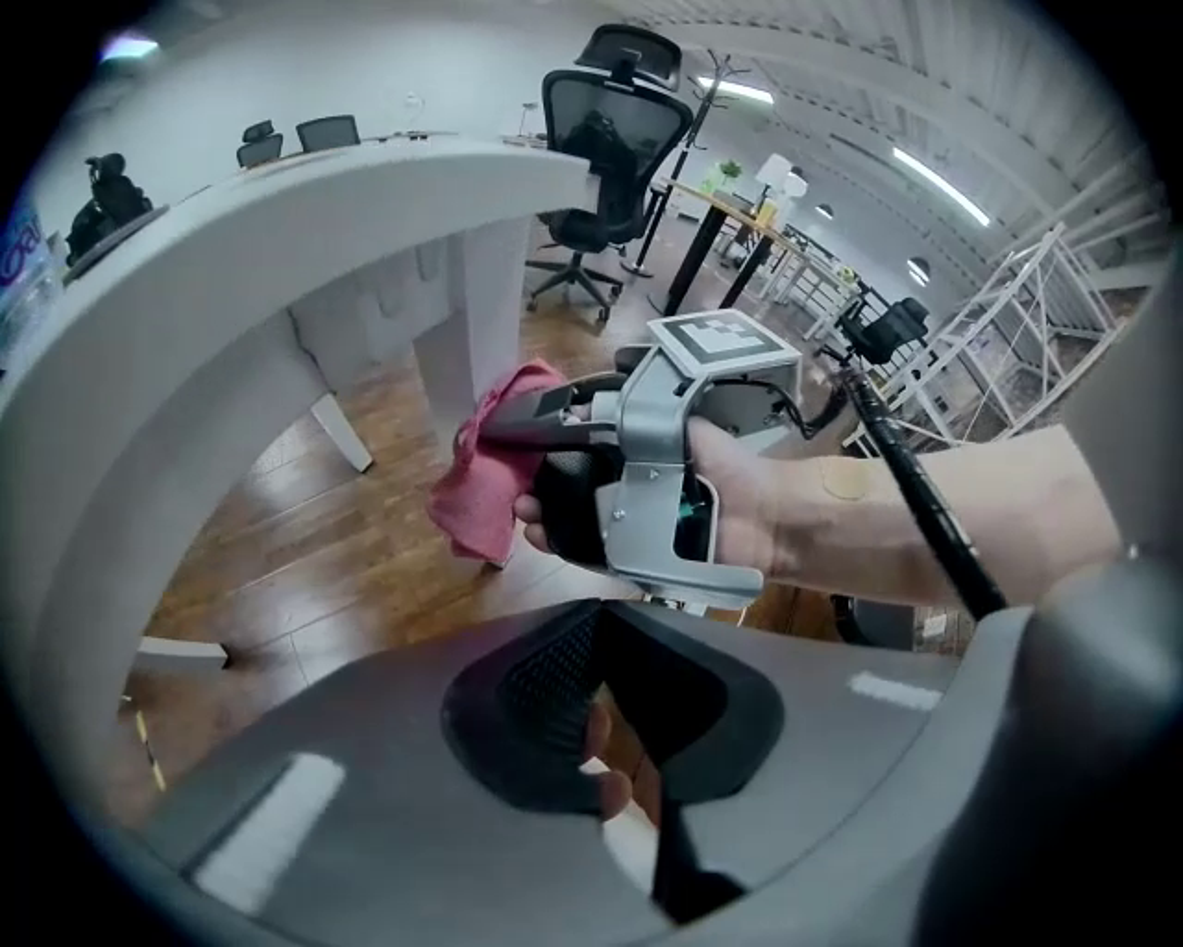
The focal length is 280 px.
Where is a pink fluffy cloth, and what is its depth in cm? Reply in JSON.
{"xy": [470, 504], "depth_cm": 15.6}
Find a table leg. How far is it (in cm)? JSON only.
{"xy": [668, 304], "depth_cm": 172.3}
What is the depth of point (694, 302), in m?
1.962
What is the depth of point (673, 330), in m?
0.140
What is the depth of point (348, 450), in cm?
61.6
